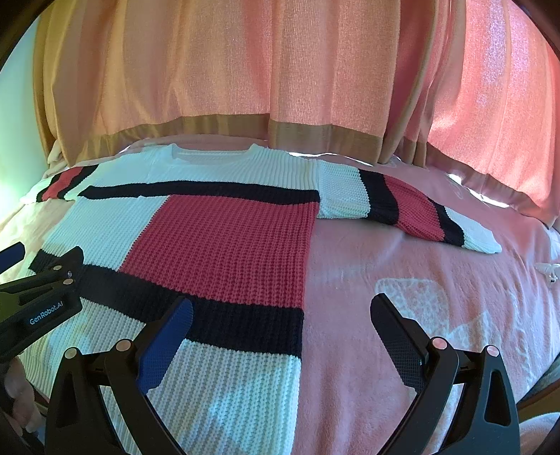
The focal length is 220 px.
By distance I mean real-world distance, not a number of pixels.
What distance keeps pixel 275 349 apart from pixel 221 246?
0.408 feet

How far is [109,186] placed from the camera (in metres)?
0.323

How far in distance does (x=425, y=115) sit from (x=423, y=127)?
0.111 ft

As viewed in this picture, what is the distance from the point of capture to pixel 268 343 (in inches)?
6.24

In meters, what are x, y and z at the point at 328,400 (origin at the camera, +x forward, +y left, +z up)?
(0.133, -0.040, -0.139)

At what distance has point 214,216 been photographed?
0.272 metres

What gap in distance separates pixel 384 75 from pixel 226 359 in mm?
505

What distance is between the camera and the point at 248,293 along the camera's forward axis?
19.2cm

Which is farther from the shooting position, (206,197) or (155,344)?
(206,197)

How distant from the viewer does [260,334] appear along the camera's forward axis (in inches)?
6.50

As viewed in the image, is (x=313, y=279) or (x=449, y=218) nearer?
(x=313, y=279)

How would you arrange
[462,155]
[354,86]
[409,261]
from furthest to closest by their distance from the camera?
[462,155] → [354,86] → [409,261]

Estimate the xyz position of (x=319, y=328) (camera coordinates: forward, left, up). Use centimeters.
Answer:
(18.2, -3.5, -9.1)

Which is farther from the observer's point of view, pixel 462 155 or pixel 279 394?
pixel 462 155

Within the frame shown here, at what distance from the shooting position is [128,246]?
218mm

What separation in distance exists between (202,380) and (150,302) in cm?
8.9

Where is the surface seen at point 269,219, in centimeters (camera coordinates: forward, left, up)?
(27.3, 1.3, 1.0)

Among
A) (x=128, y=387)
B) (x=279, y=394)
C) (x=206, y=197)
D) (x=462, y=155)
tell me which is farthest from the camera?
(x=462, y=155)

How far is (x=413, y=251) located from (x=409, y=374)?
247 millimetres

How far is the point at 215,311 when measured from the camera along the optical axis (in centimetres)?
17.7

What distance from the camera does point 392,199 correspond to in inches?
12.76

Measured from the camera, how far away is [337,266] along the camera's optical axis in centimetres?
23.7

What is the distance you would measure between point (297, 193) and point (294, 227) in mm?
77
